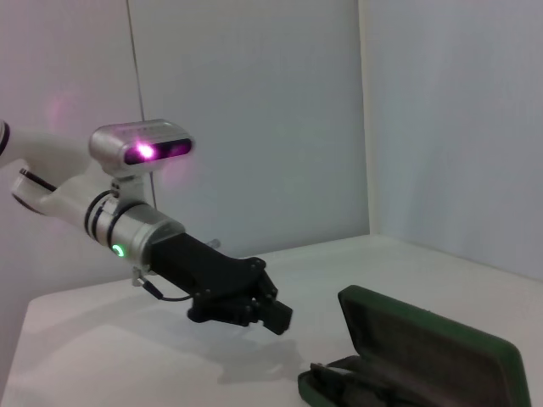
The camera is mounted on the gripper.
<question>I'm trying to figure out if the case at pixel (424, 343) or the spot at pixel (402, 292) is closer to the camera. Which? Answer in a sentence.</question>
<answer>Measured from the camera, the closer of the case at pixel (424, 343) and the spot at pixel (402, 292) is the case at pixel (424, 343).</answer>
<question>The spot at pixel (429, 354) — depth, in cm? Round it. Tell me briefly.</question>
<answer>The spot at pixel (429, 354) sits 36 centimetres from the camera.</answer>
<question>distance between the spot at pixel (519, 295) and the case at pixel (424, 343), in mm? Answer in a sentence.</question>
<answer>The vector from the spot at pixel (519, 295) to the case at pixel (424, 343) has a length of 302 millimetres.</answer>
